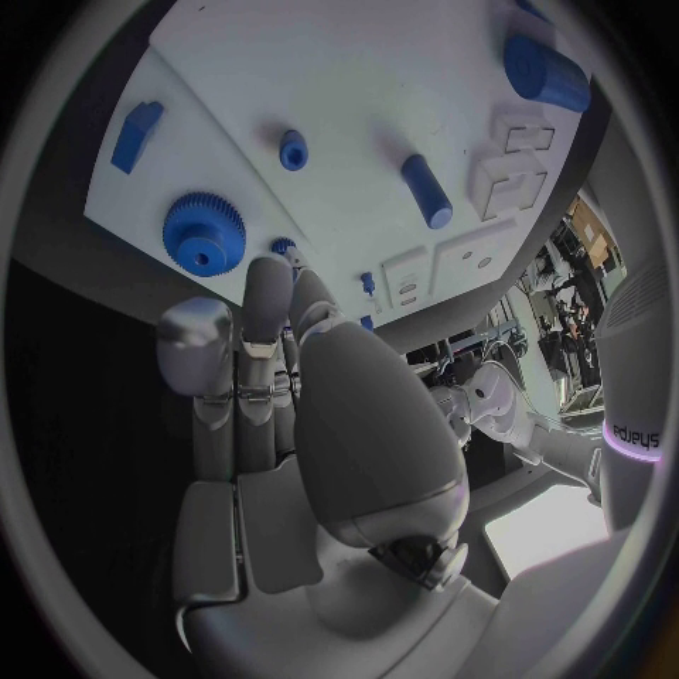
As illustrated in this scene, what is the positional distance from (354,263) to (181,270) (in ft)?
0.54

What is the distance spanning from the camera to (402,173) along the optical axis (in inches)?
3.73

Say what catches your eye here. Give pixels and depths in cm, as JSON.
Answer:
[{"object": "blue gear", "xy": [204, 234], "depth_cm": 9.5}]

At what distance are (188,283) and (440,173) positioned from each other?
0.741 feet

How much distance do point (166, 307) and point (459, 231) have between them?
0.33 m

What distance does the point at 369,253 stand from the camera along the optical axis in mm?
178

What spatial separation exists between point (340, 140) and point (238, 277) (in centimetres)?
13.1

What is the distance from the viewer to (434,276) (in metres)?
0.23

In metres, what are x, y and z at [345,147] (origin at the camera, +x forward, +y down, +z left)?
(0.080, -0.079, -0.006)

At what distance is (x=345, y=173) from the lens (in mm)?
93

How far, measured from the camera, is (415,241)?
0.17 metres

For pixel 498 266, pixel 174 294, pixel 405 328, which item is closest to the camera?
pixel 174 294

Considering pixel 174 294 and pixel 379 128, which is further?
pixel 174 294

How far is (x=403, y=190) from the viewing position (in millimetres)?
108

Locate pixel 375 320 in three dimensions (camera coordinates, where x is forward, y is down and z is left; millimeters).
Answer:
(329, -26, -72)

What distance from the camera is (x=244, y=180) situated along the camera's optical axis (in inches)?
3.60

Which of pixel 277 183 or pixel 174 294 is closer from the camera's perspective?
pixel 277 183

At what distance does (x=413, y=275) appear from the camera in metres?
0.21
